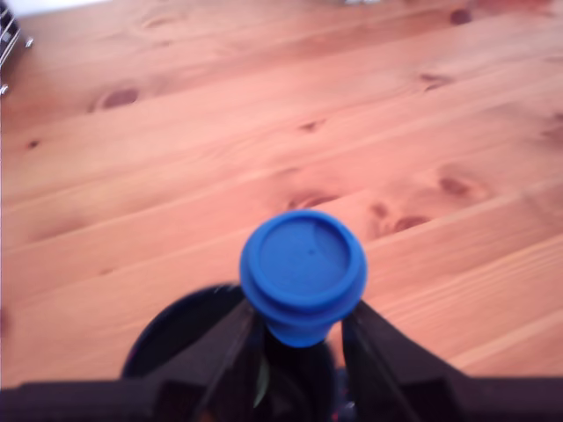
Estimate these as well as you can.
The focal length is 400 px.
further back: the blue capsule near column 304, row 272 or the spot at pixel column 334, row 56:
The spot at pixel column 334, row 56
the spot at pixel column 158, row 39 distance from lens:
18.7 in
more remote of the spot at pixel column 478, row 144 and the spot at pixel column 141, row 93:
The spot at pixel column 141, row 93
estimated 3D distance, the blue capsule near column 304, row 272 to the spot at pixel column 141, row 93:
14.5 in
